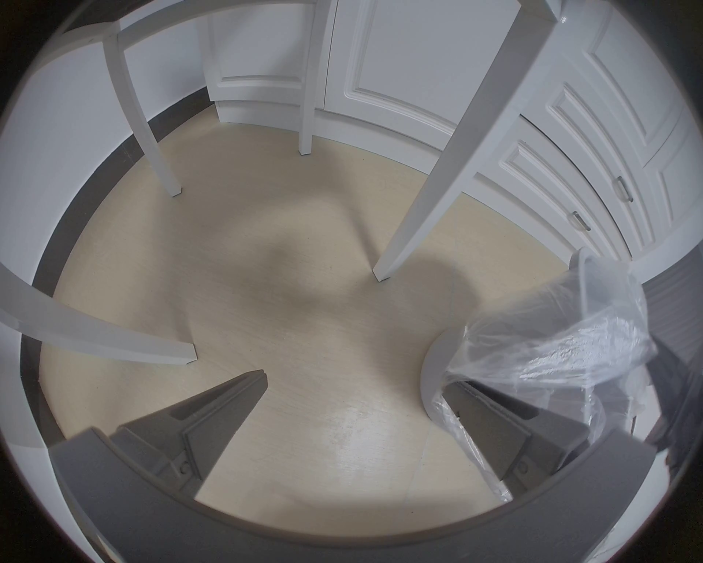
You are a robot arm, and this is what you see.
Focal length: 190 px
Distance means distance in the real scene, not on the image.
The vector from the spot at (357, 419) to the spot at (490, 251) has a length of 46.0 centimeters.
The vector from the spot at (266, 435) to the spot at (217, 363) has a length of 12.2 centimeters.
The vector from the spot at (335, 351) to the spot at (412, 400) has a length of 14.1 centimeters.
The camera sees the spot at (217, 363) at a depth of 22.5 centimeters.
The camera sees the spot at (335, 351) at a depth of 26.3 centimeters.
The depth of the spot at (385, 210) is 38.1 centimeters.
